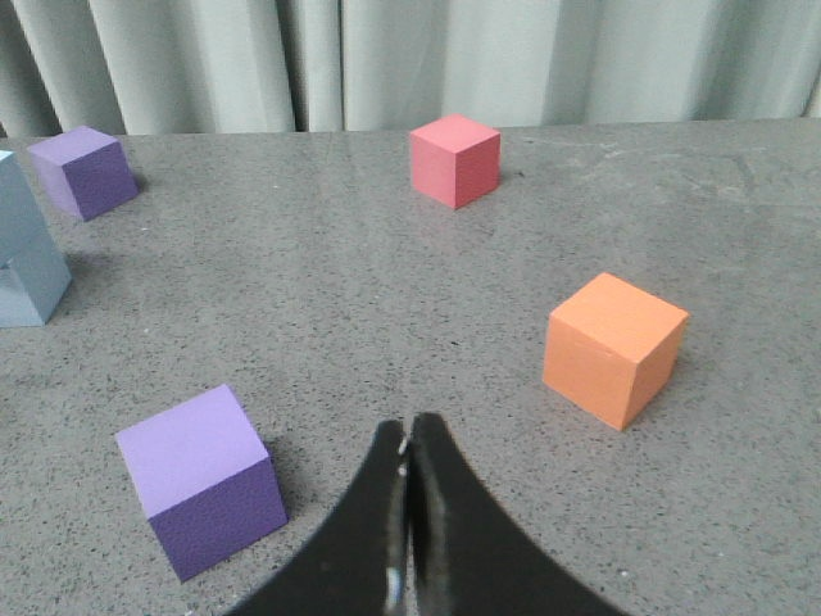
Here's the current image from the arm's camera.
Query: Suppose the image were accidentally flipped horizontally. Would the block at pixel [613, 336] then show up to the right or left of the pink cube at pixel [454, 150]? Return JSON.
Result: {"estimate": "left"}
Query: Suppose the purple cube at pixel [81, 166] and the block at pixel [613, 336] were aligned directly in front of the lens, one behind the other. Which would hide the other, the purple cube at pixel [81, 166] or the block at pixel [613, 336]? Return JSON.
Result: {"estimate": "the block"}
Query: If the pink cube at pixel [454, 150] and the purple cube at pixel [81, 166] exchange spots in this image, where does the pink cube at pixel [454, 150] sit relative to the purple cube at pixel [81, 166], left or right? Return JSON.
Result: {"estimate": "left"}
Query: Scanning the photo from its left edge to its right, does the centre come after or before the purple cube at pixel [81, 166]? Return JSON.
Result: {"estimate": "after"}
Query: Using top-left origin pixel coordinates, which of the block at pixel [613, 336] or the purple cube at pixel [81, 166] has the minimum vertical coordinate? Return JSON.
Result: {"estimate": "the purple cube"}
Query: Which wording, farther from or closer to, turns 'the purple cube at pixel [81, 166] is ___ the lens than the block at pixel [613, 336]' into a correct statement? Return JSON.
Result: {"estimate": "farther from"}
